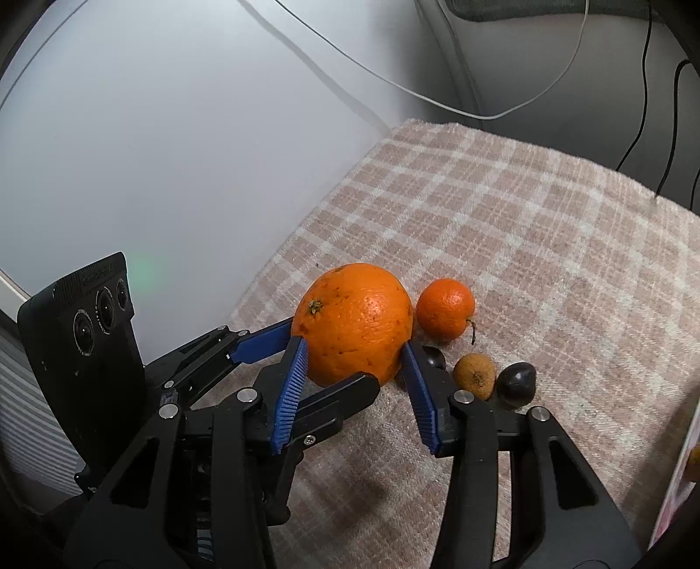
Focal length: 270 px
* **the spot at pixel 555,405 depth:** 0.11 m
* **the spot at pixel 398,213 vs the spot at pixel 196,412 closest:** the spot at pixel 196,412
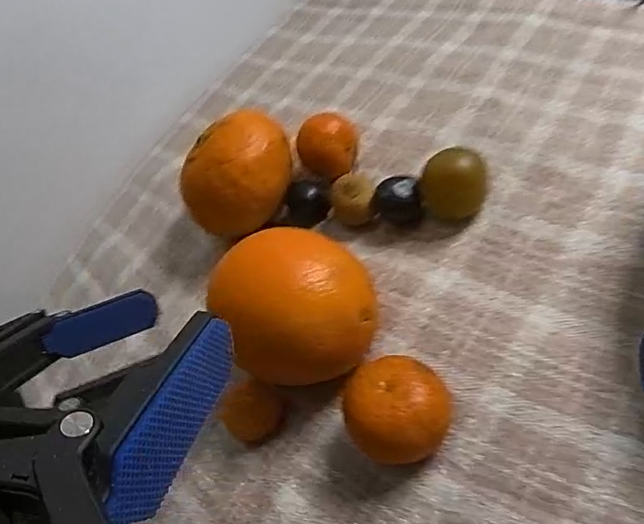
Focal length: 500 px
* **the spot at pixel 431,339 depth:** 0.20 m
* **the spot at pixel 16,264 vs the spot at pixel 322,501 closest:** the spot at pixel 322,501
